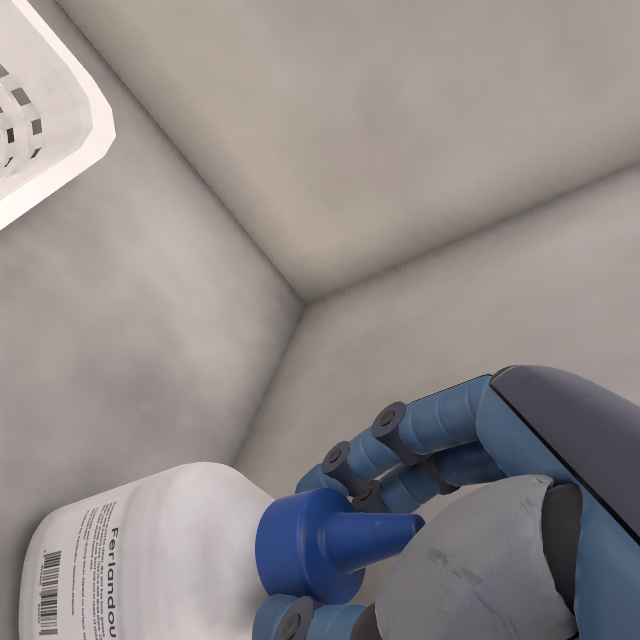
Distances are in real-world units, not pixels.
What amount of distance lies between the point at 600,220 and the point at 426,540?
0.247 meters

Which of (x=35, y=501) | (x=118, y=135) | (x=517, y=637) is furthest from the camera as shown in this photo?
(x=118, y=135)

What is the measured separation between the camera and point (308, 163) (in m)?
0.340

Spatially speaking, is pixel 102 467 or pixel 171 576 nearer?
pixel 171 576

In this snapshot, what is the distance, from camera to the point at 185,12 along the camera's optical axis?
298 mm

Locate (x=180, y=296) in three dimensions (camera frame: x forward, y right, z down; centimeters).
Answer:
(32.1, -8.9, -1.5)

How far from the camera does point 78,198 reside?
0.284 m

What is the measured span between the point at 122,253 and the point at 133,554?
0.621 ft

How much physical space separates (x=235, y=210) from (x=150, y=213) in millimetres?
75

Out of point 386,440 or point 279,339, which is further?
point 279,339

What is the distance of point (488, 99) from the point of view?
0.284m

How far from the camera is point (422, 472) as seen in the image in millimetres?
150

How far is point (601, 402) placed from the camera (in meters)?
0.086

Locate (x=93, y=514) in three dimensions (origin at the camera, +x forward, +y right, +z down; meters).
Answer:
(0.180, -0.081, 0.070)

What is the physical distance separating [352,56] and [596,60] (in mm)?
129

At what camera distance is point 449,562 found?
0.246ft

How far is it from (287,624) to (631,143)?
0.297 metres

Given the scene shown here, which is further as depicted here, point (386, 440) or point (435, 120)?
point (435, 120)

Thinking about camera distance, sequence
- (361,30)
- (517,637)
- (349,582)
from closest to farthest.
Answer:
(517,637), (349,582), (361,30)

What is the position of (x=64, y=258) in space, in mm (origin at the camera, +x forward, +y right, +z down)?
(266, -136, -33)

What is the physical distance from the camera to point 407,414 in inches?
5.39

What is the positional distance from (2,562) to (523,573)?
8.52 inches

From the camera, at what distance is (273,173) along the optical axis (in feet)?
1.153
